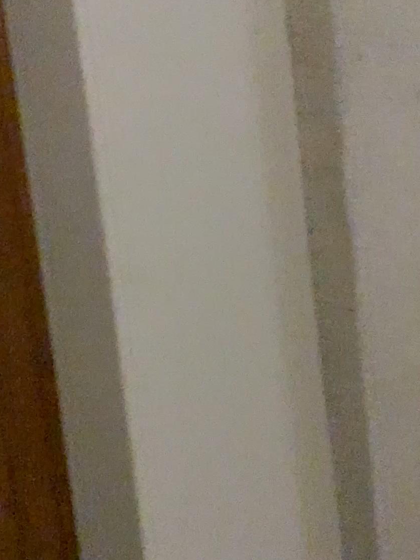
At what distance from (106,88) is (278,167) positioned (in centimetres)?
43

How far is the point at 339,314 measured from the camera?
1638 mm

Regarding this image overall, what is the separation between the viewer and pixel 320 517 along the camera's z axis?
1.76m

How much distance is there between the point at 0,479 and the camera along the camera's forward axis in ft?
5.11

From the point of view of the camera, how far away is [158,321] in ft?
4.84

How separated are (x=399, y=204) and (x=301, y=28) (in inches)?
17.2

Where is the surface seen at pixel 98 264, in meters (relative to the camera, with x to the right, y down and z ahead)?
(-0.19, -0.03, 1.39)

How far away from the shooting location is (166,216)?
1476 millimetres

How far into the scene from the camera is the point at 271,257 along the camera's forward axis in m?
1.65

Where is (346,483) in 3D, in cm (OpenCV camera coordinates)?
(28, 42, 169)

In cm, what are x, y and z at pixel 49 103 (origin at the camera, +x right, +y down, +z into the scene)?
(-28, -31, 140)

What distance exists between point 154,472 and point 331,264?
0.54 metres

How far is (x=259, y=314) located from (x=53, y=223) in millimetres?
463

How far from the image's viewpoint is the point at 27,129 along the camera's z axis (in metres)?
1.48

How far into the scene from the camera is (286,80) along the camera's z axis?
163cm

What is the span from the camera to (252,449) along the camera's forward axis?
5.38 ft
